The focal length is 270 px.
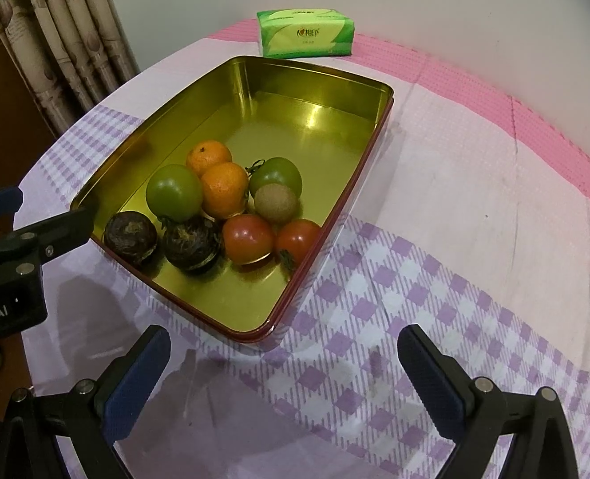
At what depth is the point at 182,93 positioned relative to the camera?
20.9cm

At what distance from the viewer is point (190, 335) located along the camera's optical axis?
0.506 ft

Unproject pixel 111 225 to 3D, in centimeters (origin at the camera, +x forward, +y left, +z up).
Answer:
(16.1, 12.9, 1.1)

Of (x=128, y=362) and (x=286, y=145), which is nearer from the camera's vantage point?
(x=128, y=362)

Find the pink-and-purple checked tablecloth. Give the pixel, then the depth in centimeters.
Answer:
(441, 293), 16.2 centimeters

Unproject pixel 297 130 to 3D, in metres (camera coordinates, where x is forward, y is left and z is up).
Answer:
(0.241, -0.003, 0.102)

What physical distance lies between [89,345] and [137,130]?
173 millimetres

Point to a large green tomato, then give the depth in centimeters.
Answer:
[174,192], 14.2 centimeters

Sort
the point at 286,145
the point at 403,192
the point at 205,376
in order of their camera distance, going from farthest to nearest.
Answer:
the point at 286,145 → the point at 403,192 → the point at 205,376

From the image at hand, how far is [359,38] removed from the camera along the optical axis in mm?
378

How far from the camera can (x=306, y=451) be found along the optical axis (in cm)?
11.9

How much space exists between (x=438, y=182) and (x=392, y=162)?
0.045m

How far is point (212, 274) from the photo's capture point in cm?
17.3

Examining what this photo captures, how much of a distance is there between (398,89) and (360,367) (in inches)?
12.27

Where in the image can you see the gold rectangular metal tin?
(376, 122)

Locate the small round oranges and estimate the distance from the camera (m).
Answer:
(222, 190), 0.165 m

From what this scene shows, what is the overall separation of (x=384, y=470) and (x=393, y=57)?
492 millimetres

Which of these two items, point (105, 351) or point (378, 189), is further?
point (378, 189)

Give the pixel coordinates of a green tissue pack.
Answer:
(306, 32)

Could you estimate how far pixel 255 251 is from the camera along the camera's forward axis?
16.0cm

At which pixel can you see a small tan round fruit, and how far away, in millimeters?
(276, 203), 156 millimeters

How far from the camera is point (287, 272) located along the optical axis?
174 mm

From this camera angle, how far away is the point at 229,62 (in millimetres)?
239
